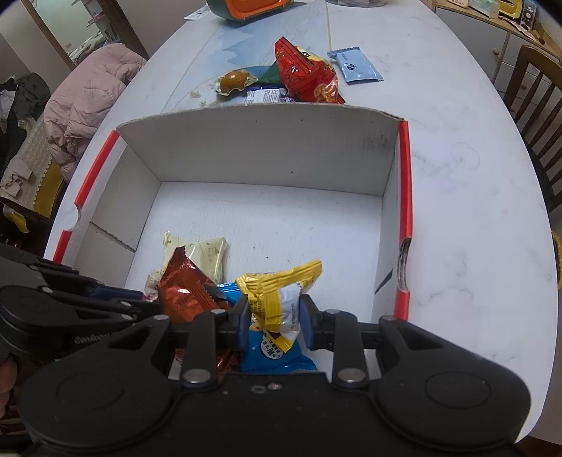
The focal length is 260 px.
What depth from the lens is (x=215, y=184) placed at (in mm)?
297

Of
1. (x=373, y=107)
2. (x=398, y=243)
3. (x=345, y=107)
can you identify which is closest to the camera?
(x=398, y=243)

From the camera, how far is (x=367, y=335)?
0.286 ft

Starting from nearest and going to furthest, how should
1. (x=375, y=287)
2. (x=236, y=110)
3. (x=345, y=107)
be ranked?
1. (x=345, y=107)
2. (x=236, y=110)
3. (x=375, y=287)

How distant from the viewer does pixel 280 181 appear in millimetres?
270

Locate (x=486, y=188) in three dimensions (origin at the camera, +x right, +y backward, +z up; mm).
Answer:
(248, -230, 60)

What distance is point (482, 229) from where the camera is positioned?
0.710ft

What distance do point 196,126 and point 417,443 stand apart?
9.95 inches

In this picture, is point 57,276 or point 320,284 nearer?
point 57,276

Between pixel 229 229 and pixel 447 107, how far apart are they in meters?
0.349

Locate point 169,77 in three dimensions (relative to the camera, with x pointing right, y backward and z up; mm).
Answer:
(-227, -445, 344)

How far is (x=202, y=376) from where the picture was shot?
2.20 inches

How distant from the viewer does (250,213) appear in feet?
0.898

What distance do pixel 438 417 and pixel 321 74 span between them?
0.349 metres

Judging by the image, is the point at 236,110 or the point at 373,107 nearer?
the point at 236,110

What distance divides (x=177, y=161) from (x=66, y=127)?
3.284 feet

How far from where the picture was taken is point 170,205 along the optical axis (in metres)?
0.300

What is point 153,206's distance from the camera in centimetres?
30.6

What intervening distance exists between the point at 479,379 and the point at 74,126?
120.9 centimetres

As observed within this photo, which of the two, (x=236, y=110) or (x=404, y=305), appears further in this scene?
(x=236, y=110)

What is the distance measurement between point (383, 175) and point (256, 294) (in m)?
0.164

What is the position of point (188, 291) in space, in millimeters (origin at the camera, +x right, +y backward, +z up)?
(-61, -172, -36)

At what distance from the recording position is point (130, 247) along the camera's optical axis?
0.906ft
